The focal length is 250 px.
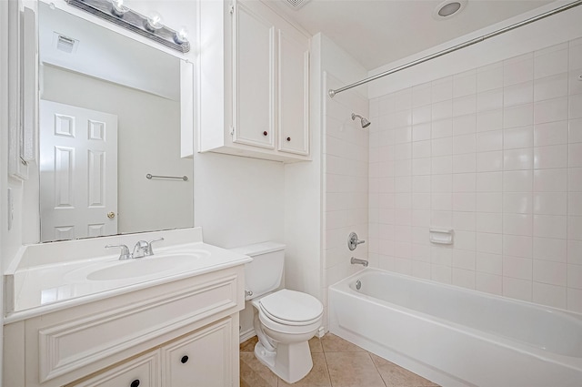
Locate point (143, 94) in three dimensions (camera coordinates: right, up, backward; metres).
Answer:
(-0.87, 0.59, -1.47)

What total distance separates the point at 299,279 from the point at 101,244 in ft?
4.66

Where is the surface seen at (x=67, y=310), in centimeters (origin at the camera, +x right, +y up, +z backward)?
(-69, -36, -77)

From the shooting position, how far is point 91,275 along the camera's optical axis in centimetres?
107

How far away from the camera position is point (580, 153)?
1.57 metres

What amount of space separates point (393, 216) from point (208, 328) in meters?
1.89

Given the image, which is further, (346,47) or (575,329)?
(346,47)

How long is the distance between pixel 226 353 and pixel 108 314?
619 millimetres

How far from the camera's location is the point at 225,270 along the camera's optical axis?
1.19 m

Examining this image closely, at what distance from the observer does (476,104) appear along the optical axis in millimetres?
1949

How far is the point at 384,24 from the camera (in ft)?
6.16

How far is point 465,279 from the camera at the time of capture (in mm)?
2008

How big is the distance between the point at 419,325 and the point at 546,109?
167 centimetres

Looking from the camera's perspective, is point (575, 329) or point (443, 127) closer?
point (575, 329)

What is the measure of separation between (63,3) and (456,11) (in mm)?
2346

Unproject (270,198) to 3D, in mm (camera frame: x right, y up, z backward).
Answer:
(-175, -39, -2129)

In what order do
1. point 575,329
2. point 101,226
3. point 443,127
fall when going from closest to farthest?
point 101,226, point 575,329, point 443,127

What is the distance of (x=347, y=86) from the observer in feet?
6.70

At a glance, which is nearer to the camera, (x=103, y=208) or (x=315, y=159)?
(x=103, y=208)

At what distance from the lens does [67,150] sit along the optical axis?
119 centimetres

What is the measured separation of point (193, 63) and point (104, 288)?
56.5 inches

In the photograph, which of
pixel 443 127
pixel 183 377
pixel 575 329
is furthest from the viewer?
pixel 443 127

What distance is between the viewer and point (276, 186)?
2.18 meters
